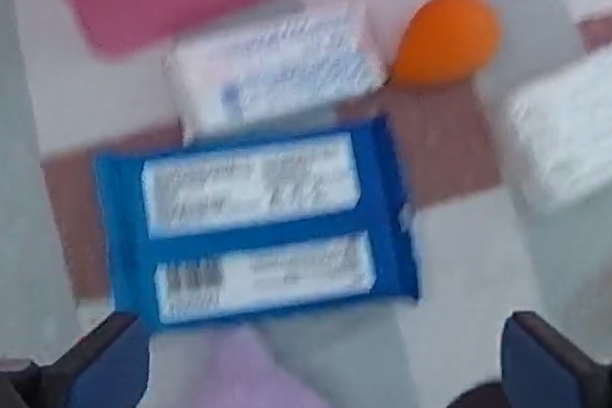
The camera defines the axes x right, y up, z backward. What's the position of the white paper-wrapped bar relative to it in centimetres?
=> (-1.8, 3.6, -34.1)
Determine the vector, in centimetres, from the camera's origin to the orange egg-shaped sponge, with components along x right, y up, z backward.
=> (5.8, 5.0, -34.2)
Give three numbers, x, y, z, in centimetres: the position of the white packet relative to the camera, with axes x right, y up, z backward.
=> (13.4, 1.6, -34.7)
